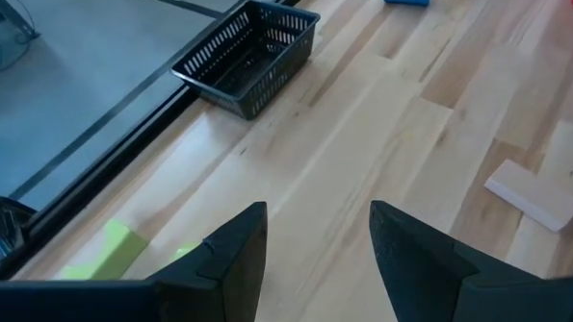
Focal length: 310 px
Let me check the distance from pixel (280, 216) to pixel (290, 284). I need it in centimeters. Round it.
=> 6
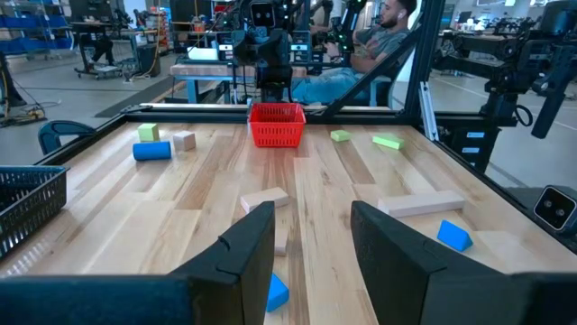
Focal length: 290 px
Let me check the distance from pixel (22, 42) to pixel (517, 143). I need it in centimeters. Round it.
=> 649
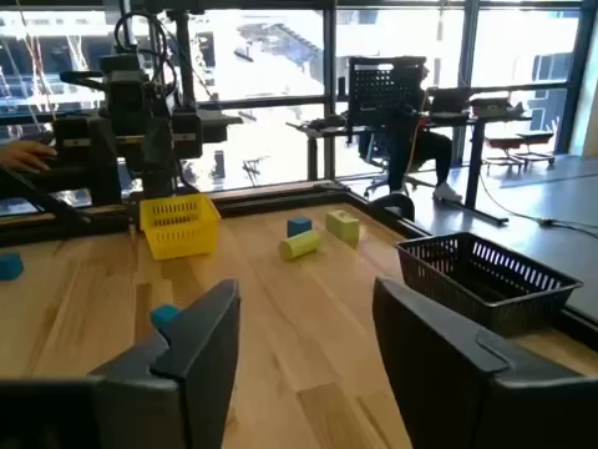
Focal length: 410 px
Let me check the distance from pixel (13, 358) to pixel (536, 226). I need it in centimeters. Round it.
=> 341
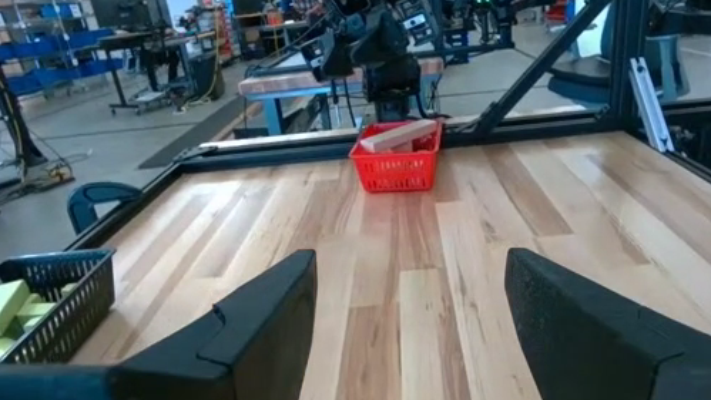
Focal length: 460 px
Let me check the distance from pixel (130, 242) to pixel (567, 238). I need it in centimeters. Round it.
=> 51
